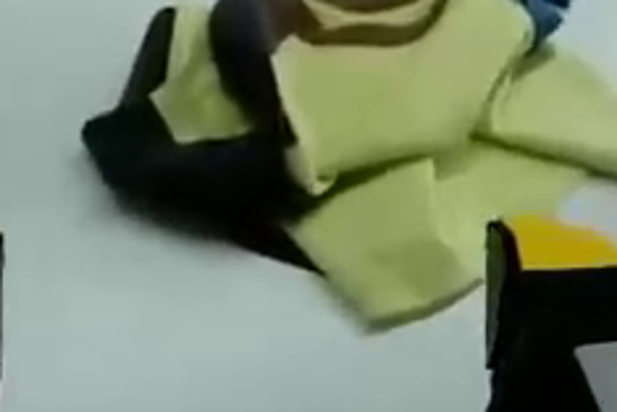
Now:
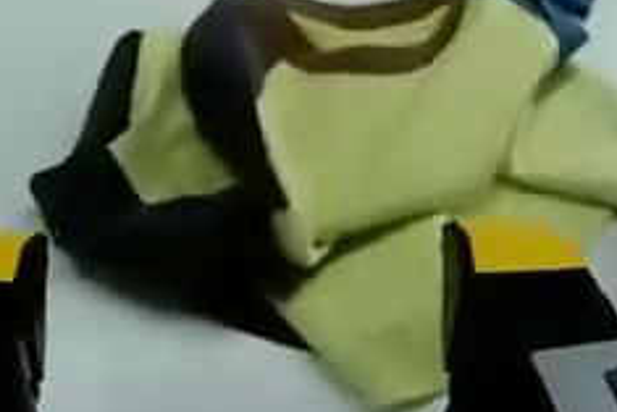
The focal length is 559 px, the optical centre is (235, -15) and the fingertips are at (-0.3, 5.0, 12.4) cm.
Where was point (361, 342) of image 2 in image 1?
[359, 263]
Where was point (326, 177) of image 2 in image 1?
[331, 126]
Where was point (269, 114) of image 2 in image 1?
[283, 75]
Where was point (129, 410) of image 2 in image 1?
[159, 322]
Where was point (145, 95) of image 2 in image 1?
[179, 57]
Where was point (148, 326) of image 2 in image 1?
[176, 250]
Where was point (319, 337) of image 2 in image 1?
[323, 257]
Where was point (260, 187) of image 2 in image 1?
[275, 132]
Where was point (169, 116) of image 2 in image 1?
[199, 74]
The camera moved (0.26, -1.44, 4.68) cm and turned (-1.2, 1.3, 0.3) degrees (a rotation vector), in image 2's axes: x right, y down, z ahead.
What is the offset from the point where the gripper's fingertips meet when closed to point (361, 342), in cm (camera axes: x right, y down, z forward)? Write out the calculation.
Match in image 1: (359, 263)
Lens distortion: too large to triangulate
Depth by eye: about 16.5 cm
Right of the camera: about 4.5 cm
Down from the camera: about 12.7 cm
Offset = (right, down, depth) - fingertips = (4.5, 12.7, 16.5) - (-0.3, 5.0, 12.4) = (4.8, 7.7, 4.1) cm
Would the fingertips close on that exact spot? no
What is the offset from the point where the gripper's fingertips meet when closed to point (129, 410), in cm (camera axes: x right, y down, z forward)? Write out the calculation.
Match in image 1: (159, 322)
Lens distortion: too large to triangulate
Depth by eye: about 14.4 cm
Right of the camera: about -3.5 cm
Down from the camera: about 14.2 cm
Offset = (right, down, depth) - fingertips = (-3.5, 14.2, 14.4) - (-0.3, 5.0, 12.4) = (-3.2, 9.2, 2.0) cm
Would the fingertips close on that exact spot? no
